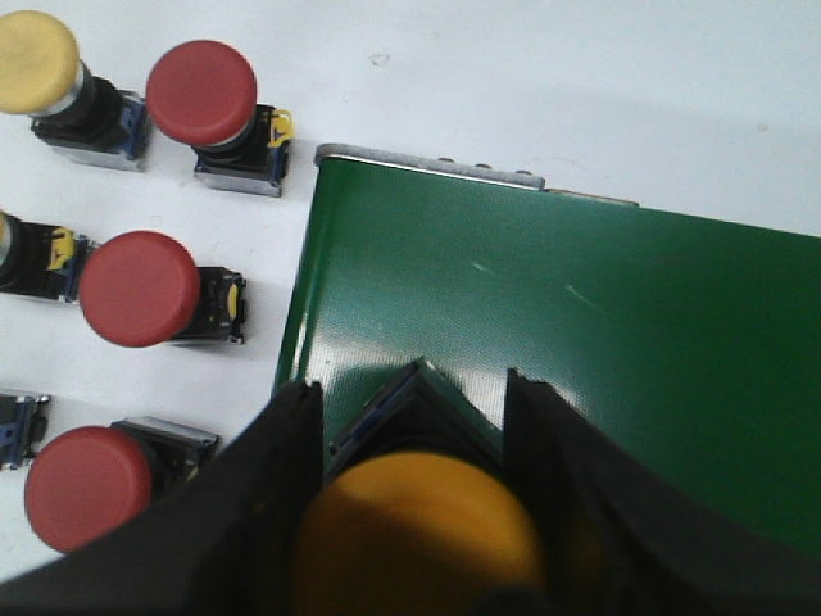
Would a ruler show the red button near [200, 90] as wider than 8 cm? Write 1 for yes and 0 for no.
0
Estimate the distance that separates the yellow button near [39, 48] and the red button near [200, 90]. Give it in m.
approx. 0.06 m
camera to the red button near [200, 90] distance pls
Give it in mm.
approx. 216 mm
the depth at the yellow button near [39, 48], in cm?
approx. 22 cm
